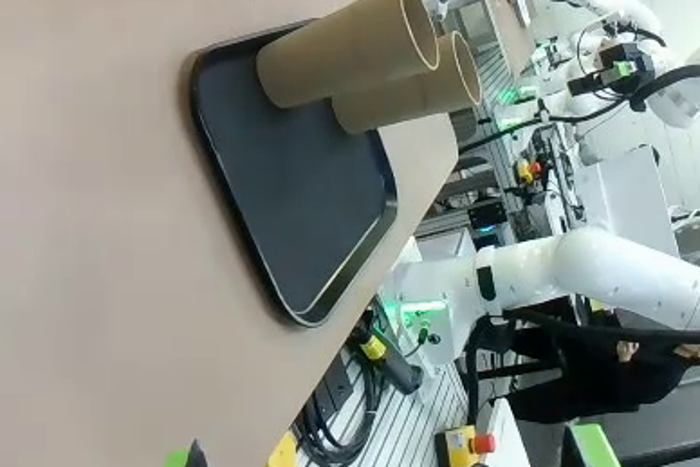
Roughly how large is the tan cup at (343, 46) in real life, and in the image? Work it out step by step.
True span ≈ 16.9 cm
Opposite edges: (259, 71), (430, 21)
Apparent span = √((430 − 259)² + (71 − 21)²) = 178 px
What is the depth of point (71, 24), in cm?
39.0
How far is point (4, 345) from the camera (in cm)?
30.0
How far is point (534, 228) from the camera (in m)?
2.76
